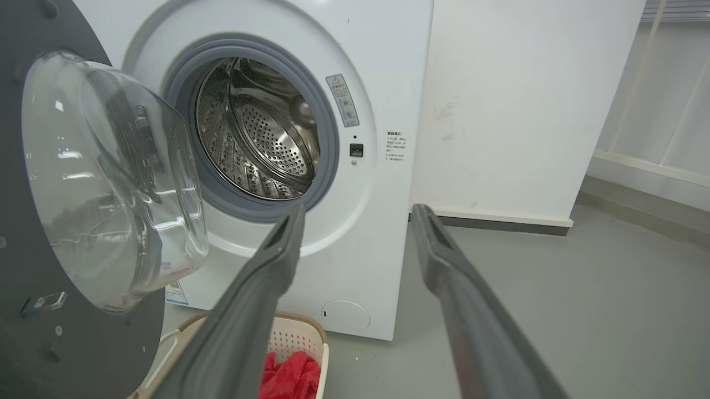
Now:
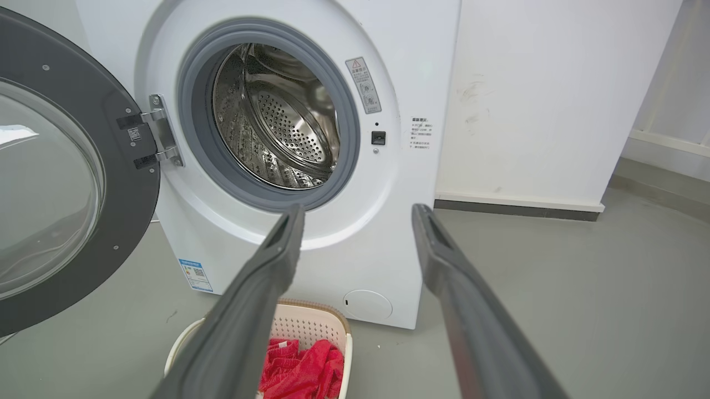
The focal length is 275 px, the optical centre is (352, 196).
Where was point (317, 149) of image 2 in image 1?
[299, 163]
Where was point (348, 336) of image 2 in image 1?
[325, 346]
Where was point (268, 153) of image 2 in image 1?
[250, 165]
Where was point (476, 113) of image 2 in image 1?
[452, 132]
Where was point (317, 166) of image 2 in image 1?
[299, 179]
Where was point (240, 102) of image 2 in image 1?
[224, 115]
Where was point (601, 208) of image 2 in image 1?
[570, 223]
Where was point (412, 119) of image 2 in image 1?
[388, 133]
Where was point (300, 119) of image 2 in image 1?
[284, 133]
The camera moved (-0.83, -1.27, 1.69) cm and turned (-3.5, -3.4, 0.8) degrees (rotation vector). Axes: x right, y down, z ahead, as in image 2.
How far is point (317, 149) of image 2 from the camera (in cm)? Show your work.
Match in image 1: (299, 163)
Lens distortion: small
Corrected for the turn = (299, 163) rotated by (3.5, 3.4, -0.8) degrees = (315, 147)
Disparity in x = 315 − 317 = -2 px, too small to triangulate
Estimated depth ≈ 89.6 cm
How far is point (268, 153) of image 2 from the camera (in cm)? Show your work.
Match in image 1: (250, 165)
Lens distortion: small
Corrected for the turn = (250, 165) rotated by (3.5, 3.4, -0.8) degrees = (267, 150)
Disparity in y = 150 − 153 = -3 px, too small to triangulate
Estimated depth ≈ 87.3 cm
